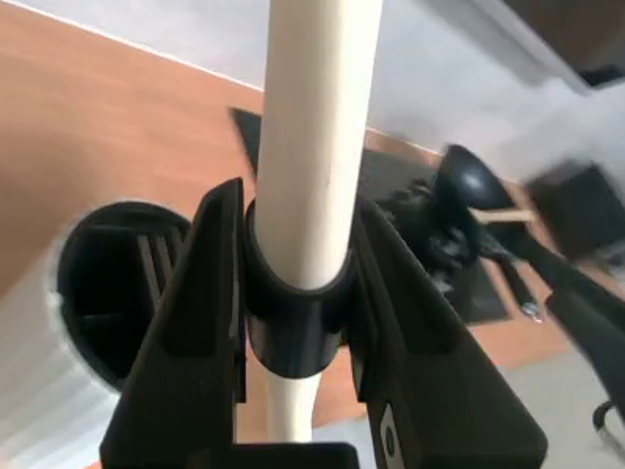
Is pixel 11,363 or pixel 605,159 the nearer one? Pixel 11,363.
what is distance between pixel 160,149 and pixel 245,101 Around 26.0 cm.
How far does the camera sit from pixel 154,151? Around 65.9 cm.
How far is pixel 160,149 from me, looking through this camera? Around 66.9 cm.
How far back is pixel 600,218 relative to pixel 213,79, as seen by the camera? Around 76.6 cm.
